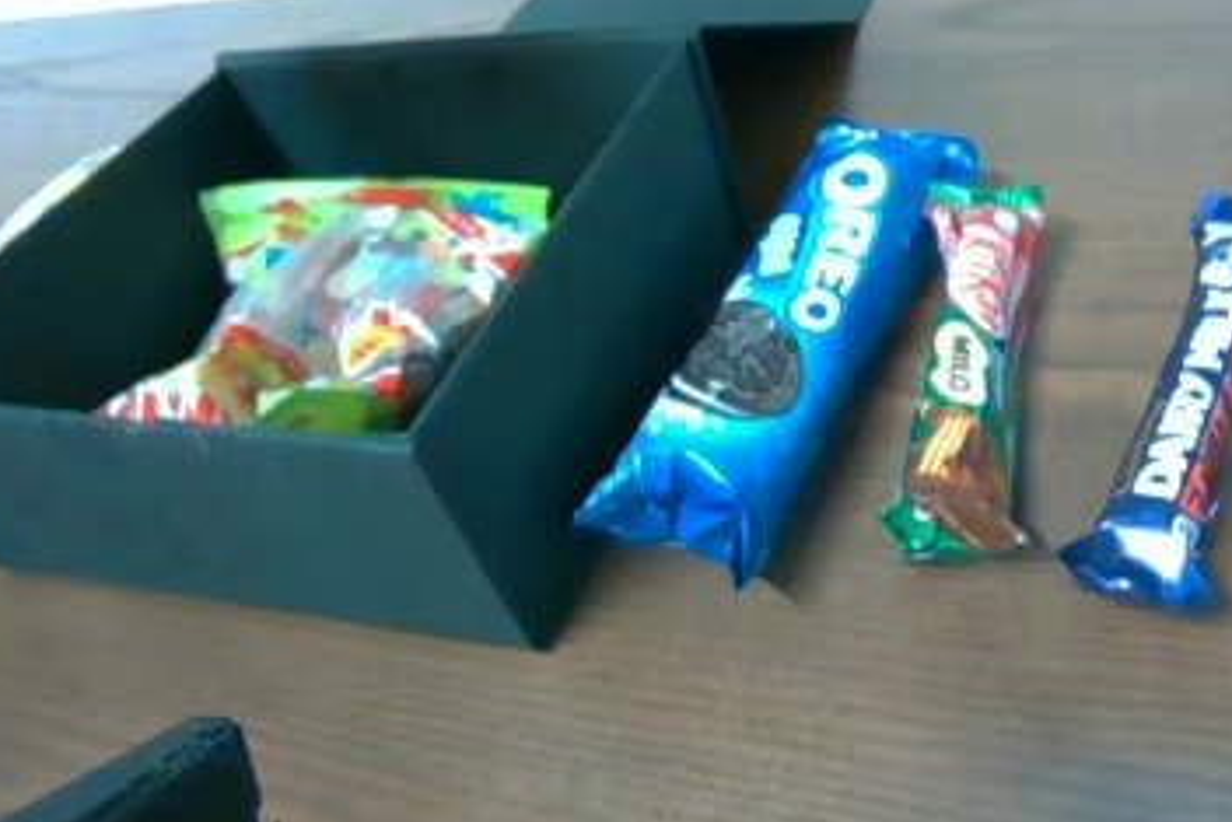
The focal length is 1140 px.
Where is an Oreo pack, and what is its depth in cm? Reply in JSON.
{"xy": [701, 484], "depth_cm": 27.3}
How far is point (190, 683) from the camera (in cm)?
31.0
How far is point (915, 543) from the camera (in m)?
0.28
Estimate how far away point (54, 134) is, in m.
0.62
